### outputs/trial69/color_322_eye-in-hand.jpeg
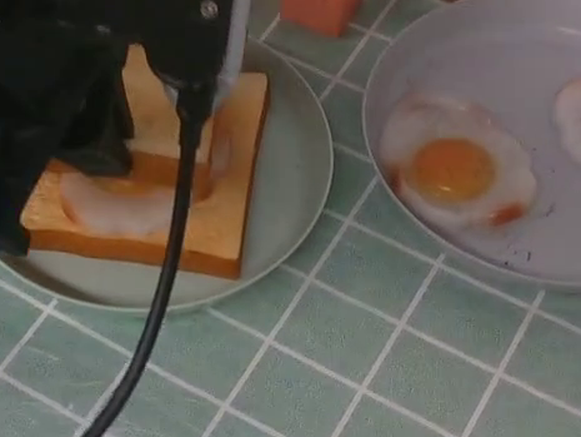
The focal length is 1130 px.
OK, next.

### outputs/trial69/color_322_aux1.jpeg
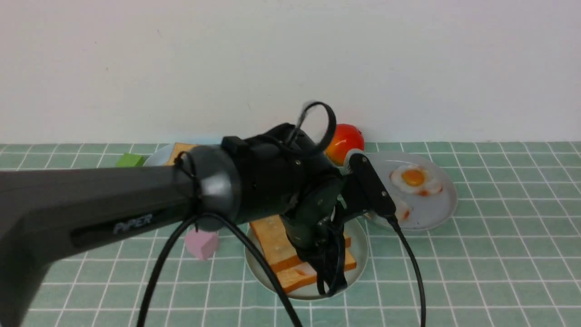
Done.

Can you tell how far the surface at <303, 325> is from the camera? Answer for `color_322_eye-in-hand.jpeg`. 528 millimetres
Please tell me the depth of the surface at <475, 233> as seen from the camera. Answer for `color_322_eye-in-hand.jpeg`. 564 millimetres
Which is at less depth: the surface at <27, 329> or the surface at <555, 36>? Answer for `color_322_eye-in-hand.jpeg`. the surface at <27, 329>
